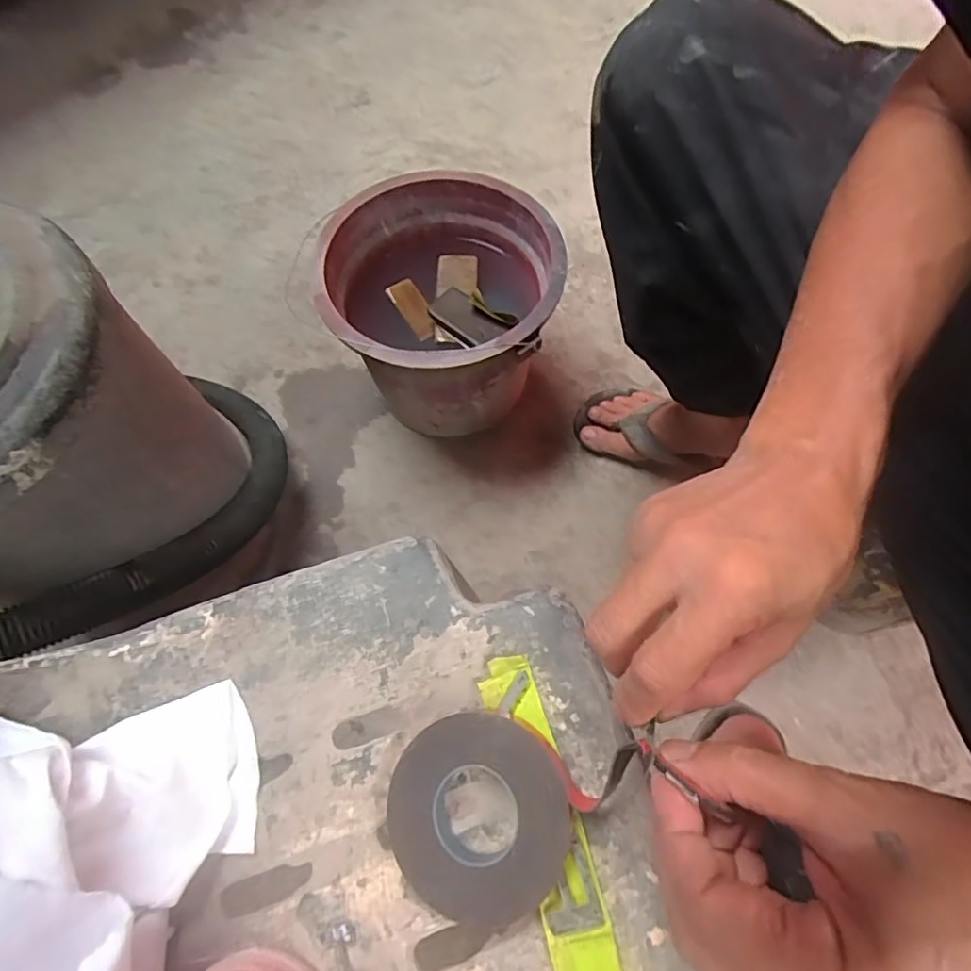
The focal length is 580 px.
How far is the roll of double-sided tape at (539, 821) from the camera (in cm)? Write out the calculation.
Endpoints: (544, 740), (418, 897)
Physical size ≈ 9.0 cm
Apparent size = √((544 − 418)² + (897 − 740)²) = 201 px
Distance from the camera = focal length × physical size ÷ apparent size = 580 × 9.0 ÷ 201 = 26.0 cm
